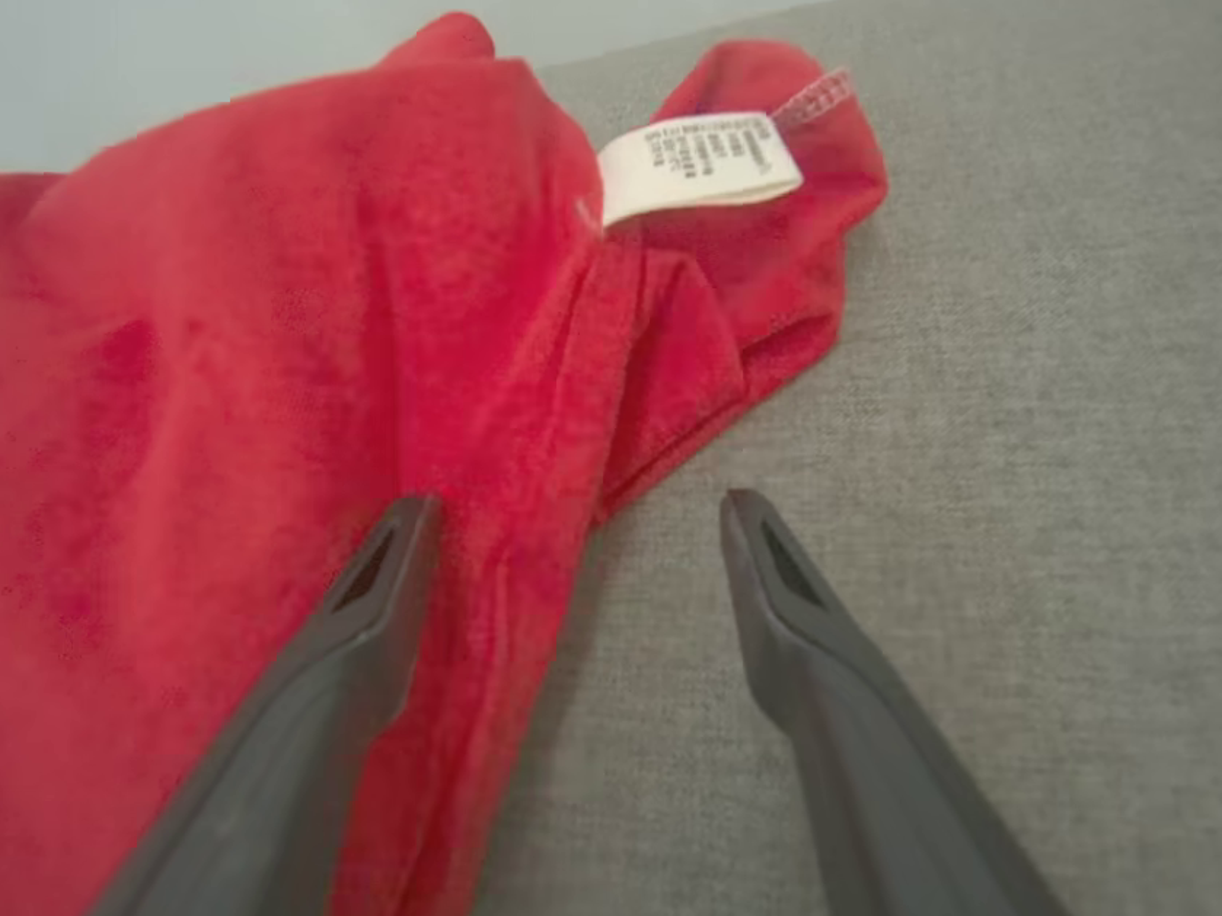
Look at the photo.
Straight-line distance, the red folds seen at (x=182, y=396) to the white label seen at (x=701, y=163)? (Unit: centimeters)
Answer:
9.0 centimeters
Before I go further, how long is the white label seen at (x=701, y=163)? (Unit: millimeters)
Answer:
33 millimeters
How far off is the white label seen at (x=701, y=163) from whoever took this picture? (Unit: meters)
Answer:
0.119 meters
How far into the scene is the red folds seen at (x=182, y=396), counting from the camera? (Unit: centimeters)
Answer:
10.5 centimeters
